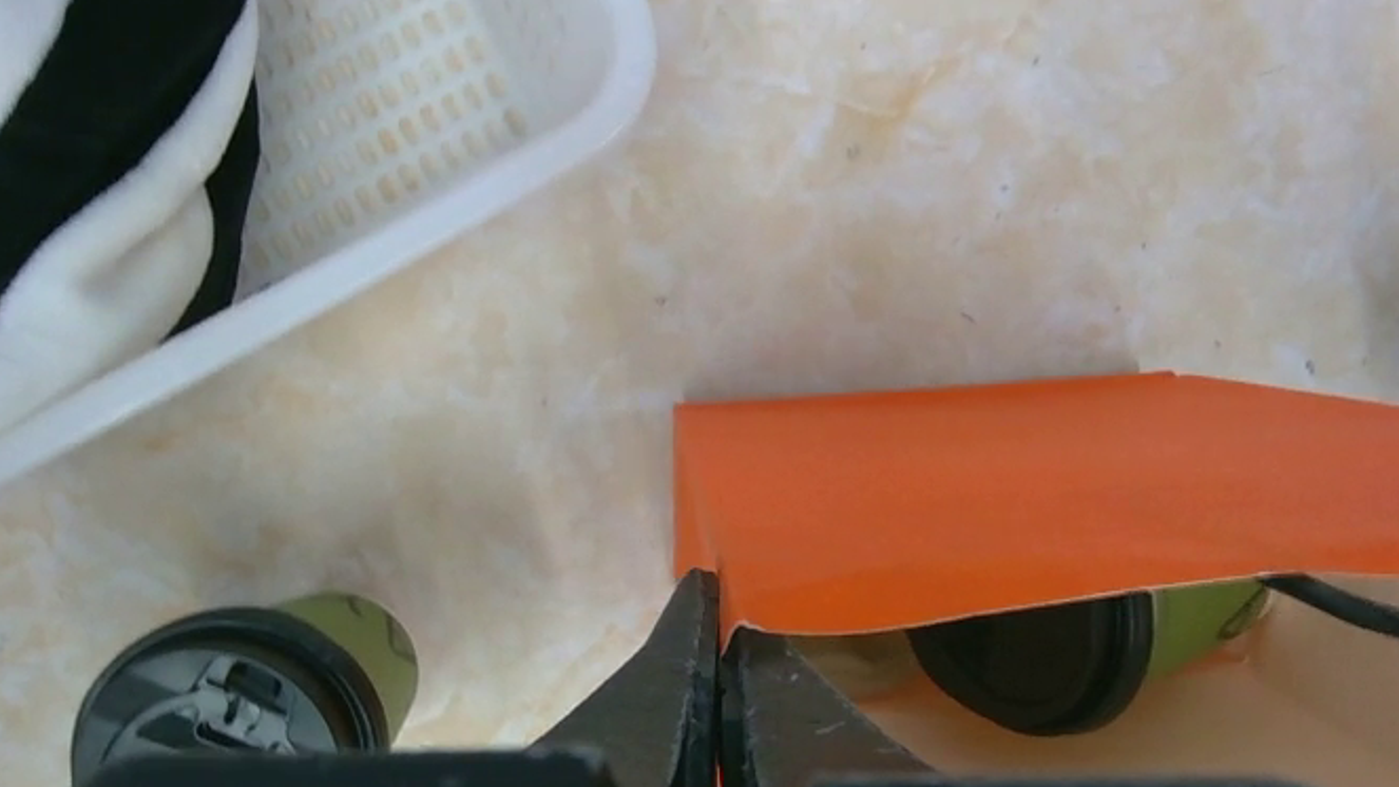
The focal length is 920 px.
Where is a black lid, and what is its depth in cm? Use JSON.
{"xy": [1045, 665], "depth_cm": 28.2}
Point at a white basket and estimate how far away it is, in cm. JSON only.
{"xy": [454, 81], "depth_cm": 35.8}
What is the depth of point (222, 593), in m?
0.371
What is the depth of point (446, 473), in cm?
37.5
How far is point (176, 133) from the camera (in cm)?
27.4
